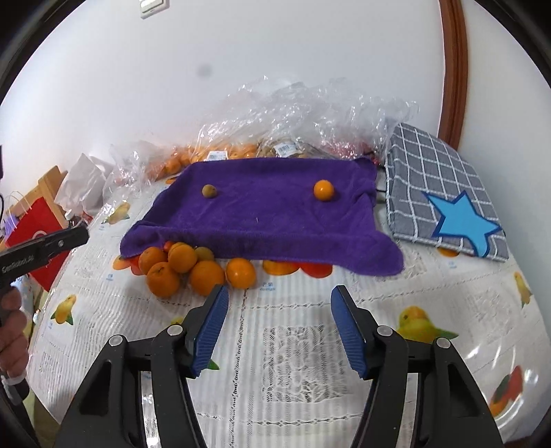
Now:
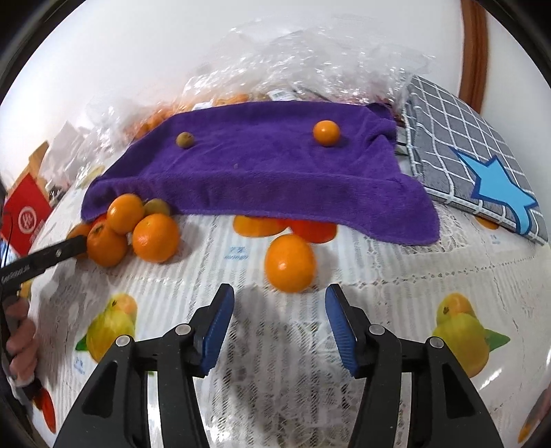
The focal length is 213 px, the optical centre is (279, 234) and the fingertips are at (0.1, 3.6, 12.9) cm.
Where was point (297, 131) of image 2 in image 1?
[300, 185]
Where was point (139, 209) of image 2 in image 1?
[193, 256]
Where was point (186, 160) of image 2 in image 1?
[213, 211]
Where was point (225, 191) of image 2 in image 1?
[256, 245]
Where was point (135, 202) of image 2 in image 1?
[190, 251]
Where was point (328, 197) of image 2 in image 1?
[325, 249]
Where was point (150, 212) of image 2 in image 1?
[202, 258]
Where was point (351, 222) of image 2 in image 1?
[341, 263]
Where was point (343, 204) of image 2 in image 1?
[335, 252]
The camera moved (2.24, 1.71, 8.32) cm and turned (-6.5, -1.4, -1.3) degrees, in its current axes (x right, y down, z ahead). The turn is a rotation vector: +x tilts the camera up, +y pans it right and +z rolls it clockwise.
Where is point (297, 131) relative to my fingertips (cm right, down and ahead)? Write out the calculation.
In image 1: (300, 185)
Lens distortion: too large to triangulate
Depth by eye: about 26.4 cm
Right of the camera: about 2.4 cm
Down from the camera: about -14.0 cm
From the fingertips = (right, down, depth) - fingertips = (2.4, -14.0, 26.4) - (0.1, 3.6, 12.9) = (2.3, -17.6, 13.5) cm
Between the fingers? no
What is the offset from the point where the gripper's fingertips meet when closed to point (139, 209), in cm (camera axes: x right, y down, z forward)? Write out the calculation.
In image 1: (193, 256)
Lens distortion: too large to triangulate
Depth by eye: about 14.2 cm
Right of the camera: about -11.1 cm
Down from the camera: about -2.0 cm
From the fingertips = (right, down, depth) - fingertips = (-11.1, -2.0, 14.2) - (0.1, 3.6, 12.9) = (-11.2, -5.6, 1.3) cm
Between the fingers? no
